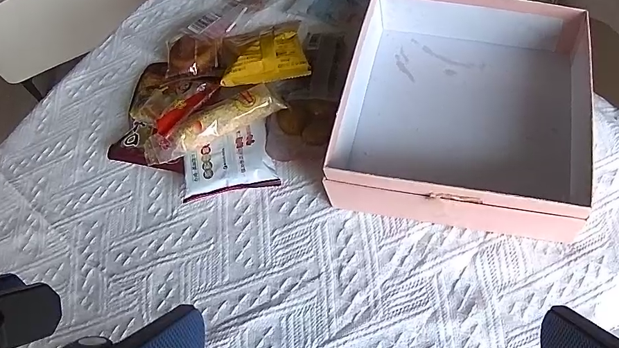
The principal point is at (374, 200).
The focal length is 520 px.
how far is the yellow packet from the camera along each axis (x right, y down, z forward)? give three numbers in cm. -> (-9.4, -11.6, 44.9)
